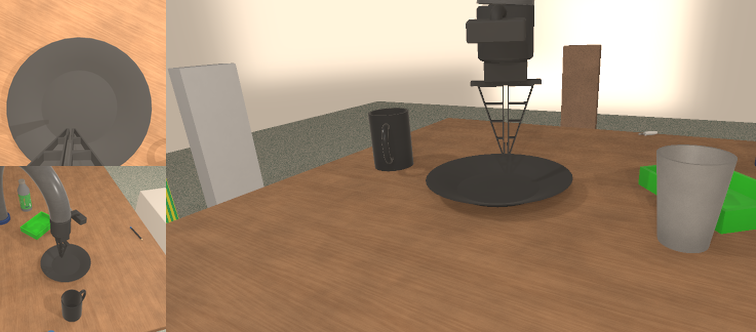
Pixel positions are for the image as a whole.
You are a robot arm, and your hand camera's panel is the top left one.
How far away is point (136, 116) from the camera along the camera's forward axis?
20.0 centimetres

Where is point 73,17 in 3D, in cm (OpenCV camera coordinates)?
(-1.5, -9.6, 19.4)

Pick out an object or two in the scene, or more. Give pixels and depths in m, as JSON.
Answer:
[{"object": "plate", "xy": [80, 101], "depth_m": 0.205}]

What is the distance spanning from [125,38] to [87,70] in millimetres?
74

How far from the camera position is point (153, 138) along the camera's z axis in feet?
0.73

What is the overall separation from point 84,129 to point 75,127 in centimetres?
1.5

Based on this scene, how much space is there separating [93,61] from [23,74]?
0.10m

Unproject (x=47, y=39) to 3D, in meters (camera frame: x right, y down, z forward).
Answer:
(-0.053, -0.064, 0.196)

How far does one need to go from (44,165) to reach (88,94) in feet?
0.41

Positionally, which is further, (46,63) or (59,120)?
(59,120)

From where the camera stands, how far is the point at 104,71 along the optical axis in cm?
19.7

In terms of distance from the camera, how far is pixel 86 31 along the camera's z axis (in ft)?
0.65

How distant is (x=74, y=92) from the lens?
0.20 metres

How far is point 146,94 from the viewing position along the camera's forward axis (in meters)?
0.19

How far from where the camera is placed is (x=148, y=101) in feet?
0.63

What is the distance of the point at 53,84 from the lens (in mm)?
200
